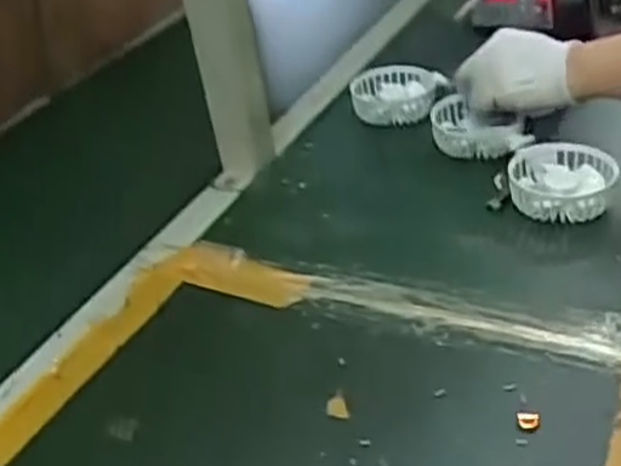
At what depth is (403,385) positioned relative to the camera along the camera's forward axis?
0.555 metres

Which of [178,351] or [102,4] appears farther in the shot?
[102,4]

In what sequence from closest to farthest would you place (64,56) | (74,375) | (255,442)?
(255,442), (74,375), (64,56)

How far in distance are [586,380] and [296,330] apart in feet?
0.680

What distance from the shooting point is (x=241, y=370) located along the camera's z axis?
59.1 cm

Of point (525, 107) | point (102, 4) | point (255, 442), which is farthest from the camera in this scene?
point (102, 4)

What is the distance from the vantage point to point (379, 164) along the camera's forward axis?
835mm

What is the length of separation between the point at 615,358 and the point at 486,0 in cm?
61.1

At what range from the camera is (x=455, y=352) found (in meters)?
0.582

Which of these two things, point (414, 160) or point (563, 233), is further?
point (414, 160)

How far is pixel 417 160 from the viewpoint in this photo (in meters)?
0.829

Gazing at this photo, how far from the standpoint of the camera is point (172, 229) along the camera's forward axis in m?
0.842

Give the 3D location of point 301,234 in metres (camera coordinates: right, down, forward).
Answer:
(-0.008, 0.002, 0.740)

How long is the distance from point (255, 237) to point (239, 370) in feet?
0.593

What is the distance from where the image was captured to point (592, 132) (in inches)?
32.73

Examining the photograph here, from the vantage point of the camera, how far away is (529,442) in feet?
1.664

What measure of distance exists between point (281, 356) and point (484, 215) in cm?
23.5

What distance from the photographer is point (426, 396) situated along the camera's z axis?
1.791ft

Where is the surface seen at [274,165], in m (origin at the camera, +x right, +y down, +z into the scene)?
(-0.034, -0.064, 0.799)

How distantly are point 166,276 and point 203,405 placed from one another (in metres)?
0.157

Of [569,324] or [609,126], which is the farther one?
[609,126]

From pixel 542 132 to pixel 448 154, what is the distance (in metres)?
0.111

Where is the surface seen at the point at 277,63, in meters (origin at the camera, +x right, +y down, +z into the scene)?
(-0.101, -0.515, 2.556)
